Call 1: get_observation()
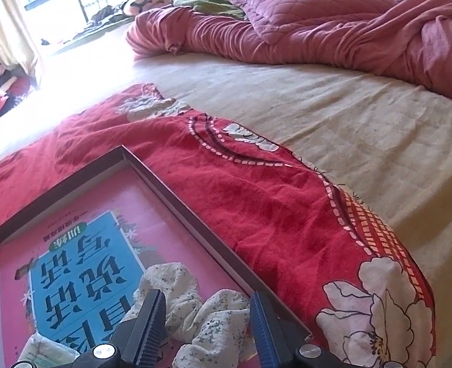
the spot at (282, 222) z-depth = 21.2 centimetres
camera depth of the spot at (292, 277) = 16.7 centimetres
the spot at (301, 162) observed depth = 25.8 centimetres
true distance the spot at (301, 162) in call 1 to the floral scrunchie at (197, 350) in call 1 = 19.2 centimetres
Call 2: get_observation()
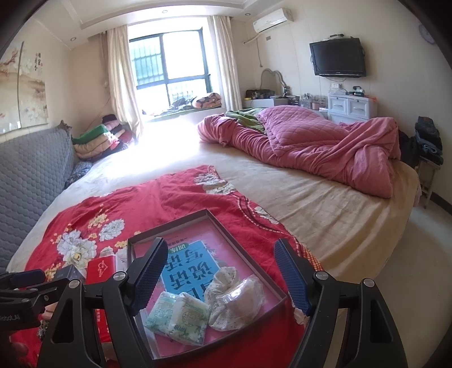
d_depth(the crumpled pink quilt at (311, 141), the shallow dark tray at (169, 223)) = 23.2 centimetres
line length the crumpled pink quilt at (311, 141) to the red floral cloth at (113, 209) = 84.8 centimetres
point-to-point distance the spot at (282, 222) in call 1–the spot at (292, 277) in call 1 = 5.4 centimetres
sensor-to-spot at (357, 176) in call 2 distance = 44.0 centimetres
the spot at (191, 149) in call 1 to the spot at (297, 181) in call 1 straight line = 14.1 centimetres
